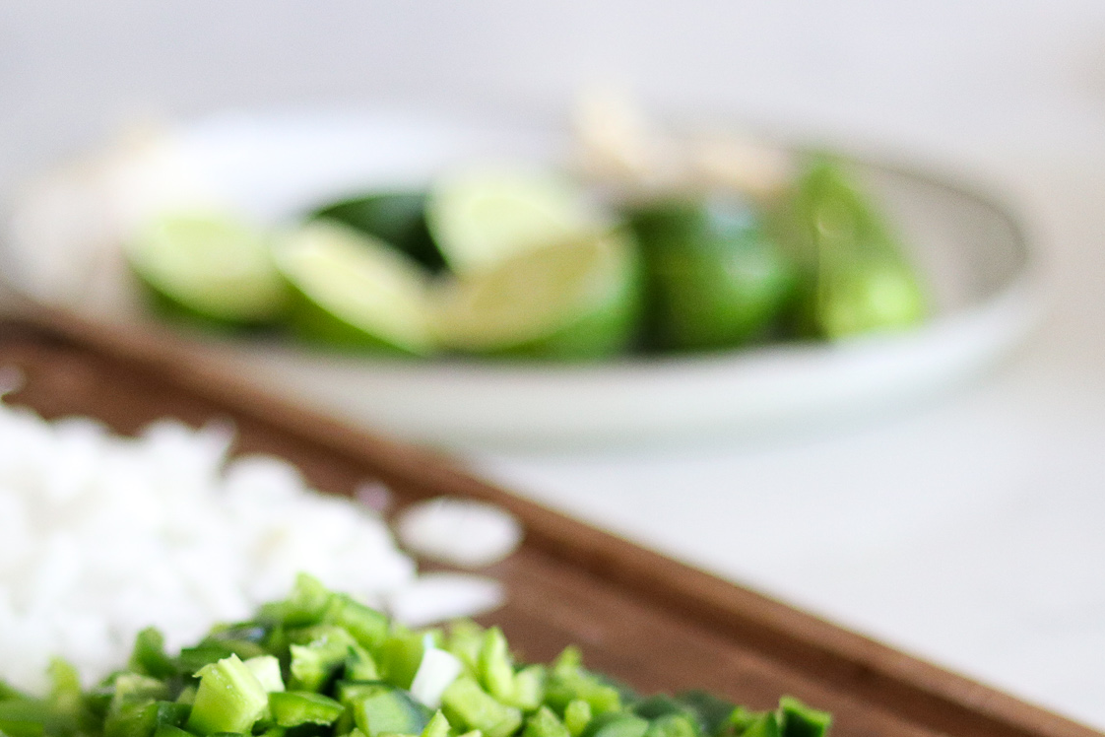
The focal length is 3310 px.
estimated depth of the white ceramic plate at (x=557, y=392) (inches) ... 30.2
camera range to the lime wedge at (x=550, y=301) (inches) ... 31.5
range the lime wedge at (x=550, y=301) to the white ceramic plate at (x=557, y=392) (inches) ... 1.6
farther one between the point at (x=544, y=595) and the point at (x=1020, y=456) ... point at (x=1020, y=456)
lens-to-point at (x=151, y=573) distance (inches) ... 24.4
